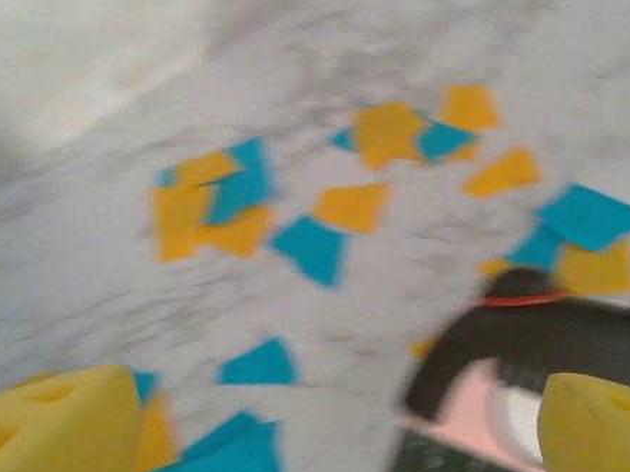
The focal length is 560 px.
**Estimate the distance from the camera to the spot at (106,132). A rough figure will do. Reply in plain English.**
From the viewpoint of this photo, the spot at (106,132) is 54 cm away.

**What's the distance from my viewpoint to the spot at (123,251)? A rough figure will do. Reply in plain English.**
Relative to the camera, the spot at (123,251) sits at a depth of 44 cm.

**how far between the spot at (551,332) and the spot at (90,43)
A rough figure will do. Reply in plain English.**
The Euclidean distance from the spot at (551,332) to the spot at (90,43) measures 47 cm.

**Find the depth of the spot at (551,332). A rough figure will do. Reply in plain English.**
Looking through the camera, the spot at (551,332) is about 19 cm away.

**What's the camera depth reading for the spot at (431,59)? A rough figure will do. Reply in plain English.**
The range from the camera to the spot at (431,59) is 53 cm.

